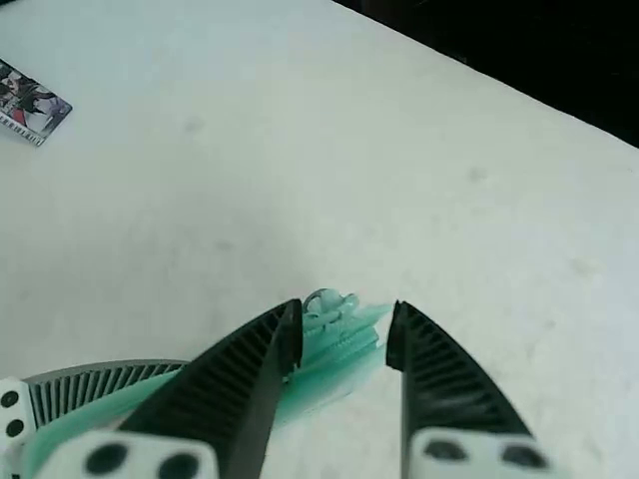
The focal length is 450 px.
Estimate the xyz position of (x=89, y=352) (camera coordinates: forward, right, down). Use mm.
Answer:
(335, -176, 84)

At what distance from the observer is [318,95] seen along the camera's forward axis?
413 mm

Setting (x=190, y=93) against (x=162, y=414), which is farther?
(x=190, y=93)

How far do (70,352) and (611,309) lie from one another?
0.417 meters

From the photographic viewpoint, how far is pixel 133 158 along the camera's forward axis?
1.273 feet

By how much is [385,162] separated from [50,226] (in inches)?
11.13

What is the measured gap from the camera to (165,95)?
1.342 ft

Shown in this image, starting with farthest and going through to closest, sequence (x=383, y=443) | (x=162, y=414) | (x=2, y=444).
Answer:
(x=383, y=443), (x=2, y=444), (x=162, y=414)

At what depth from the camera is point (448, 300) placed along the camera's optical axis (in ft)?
1.167

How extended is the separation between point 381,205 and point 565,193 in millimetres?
159

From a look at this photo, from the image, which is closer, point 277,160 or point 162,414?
point 162,414

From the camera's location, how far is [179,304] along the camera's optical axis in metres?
0.349

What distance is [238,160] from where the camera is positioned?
0.390 meters

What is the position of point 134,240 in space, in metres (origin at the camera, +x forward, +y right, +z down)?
(0.364, -0.155, 0.001)

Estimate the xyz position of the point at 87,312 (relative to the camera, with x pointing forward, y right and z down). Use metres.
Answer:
(0.345, -0.183, 0.056)

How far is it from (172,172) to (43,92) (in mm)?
139

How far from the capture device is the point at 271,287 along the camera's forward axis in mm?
355

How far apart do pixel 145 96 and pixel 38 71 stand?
10.4 centimetres

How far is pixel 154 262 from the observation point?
359 millimetres

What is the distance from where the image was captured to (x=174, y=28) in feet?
1.421

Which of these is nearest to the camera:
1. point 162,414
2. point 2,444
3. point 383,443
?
point 162,414

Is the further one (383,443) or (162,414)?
(383,443)

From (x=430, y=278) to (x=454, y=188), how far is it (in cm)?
8.5
